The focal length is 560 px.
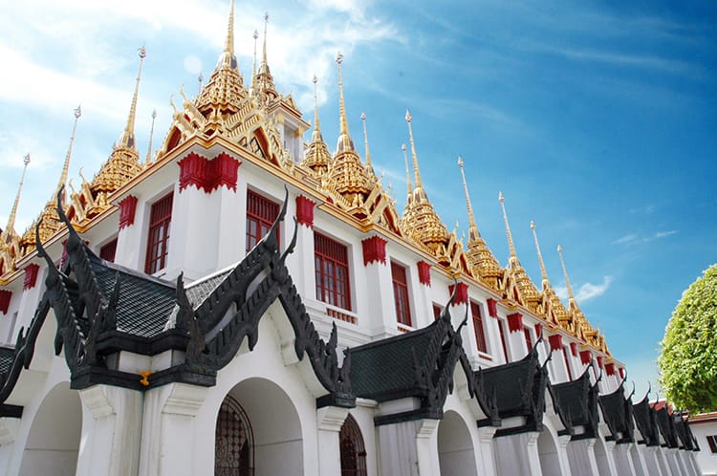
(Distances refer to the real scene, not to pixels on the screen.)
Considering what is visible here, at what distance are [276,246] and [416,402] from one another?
13.4 ft

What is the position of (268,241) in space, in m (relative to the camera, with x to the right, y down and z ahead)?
(-1.21, 0.04, 7.54)

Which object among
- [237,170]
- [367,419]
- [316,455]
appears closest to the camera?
[316,455]

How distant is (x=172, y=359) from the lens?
6.10 meters

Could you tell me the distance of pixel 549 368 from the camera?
2783 centimetres

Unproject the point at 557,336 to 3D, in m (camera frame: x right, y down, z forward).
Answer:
(10.37, 5.15, 29.25)

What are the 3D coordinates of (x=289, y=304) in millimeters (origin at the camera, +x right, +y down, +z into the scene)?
(-912, 874, 7395)

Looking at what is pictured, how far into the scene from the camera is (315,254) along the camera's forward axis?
48.8 feet

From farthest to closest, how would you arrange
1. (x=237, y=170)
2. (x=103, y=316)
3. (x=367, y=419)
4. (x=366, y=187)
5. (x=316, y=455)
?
(x=366, y=187), (x=237, y=170), (x=367, y=419), (x=316, y=455), (x=103, y=316)

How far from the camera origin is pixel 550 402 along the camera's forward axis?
46.7 ft

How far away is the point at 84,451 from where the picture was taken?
5.90 m

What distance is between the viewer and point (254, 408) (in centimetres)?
770

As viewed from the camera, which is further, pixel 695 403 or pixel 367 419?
pixel 695 403

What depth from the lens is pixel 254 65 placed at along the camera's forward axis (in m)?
22.4

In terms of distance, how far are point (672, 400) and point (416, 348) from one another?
76.7 feet

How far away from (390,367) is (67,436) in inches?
217

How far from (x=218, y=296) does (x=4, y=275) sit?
49.6ft

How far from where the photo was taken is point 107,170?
726 inches

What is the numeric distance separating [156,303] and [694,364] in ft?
90.3

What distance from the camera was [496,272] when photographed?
2506 cm

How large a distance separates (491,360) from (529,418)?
809 centimetres

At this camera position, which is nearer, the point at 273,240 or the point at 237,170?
the point at 273,240

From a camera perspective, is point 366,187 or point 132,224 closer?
point 132,224
